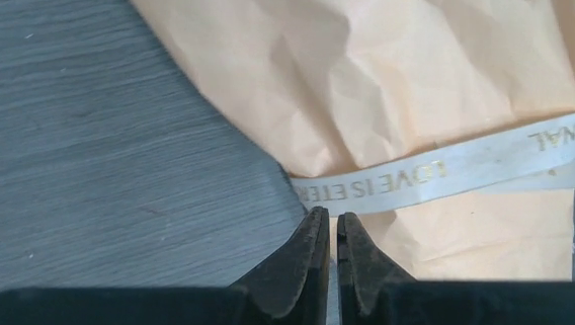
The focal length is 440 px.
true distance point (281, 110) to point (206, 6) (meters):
0.06
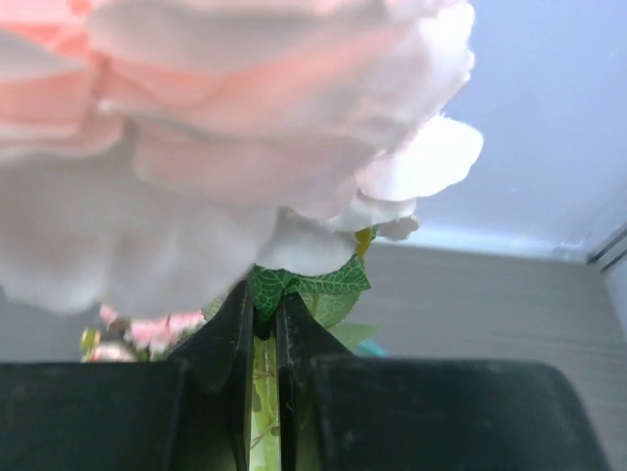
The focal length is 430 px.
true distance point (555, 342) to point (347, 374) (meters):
0.70
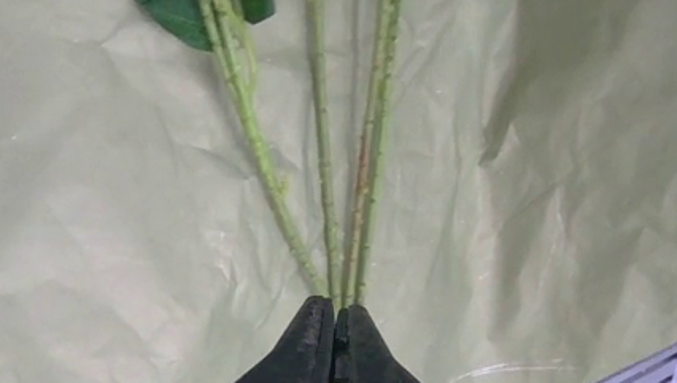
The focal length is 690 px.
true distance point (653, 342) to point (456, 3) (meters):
0.25
